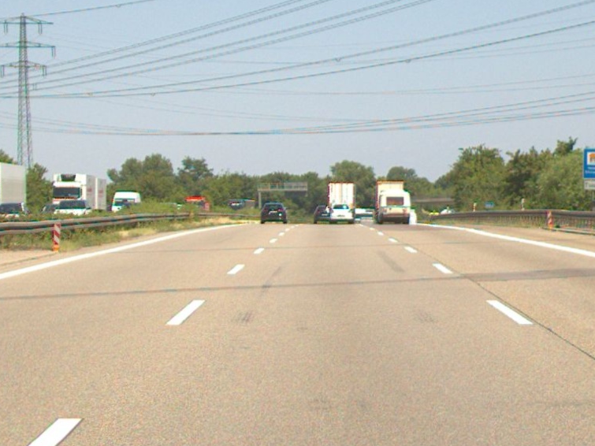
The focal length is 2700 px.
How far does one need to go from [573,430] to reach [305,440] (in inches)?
71.7

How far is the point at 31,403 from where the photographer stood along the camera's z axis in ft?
61.8

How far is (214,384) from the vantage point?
2072cm

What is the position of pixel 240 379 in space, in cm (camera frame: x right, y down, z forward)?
(-44, 120, 2097)

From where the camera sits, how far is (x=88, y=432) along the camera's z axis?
55.5 ft

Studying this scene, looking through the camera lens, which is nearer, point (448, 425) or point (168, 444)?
point (168, 444)

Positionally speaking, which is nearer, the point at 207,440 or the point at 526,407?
the point at 207,440

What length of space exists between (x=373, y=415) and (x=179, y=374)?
398 centimetres

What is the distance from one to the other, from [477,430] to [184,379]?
4.47 metres

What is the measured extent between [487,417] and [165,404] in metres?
2.44

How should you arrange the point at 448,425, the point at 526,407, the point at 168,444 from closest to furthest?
the point at 168,444 < the point at 448,425 < the point at 526,407

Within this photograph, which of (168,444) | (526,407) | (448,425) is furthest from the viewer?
(526,407)

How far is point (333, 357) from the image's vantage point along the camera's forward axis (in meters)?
23.9

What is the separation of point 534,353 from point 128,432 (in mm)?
8335

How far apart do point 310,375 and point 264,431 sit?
498 centimetres

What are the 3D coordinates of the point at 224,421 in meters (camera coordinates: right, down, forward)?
(-0.47, 1.27, 17.45)

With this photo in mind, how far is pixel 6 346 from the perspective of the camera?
83.6ft

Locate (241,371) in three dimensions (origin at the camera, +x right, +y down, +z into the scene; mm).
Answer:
(-455, 1199, 21984)

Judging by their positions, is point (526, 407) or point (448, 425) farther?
point (526, 407)

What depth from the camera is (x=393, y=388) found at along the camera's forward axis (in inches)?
788

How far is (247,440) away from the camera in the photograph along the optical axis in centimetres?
1612

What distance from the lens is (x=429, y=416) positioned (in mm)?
17786

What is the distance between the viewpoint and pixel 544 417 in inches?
698
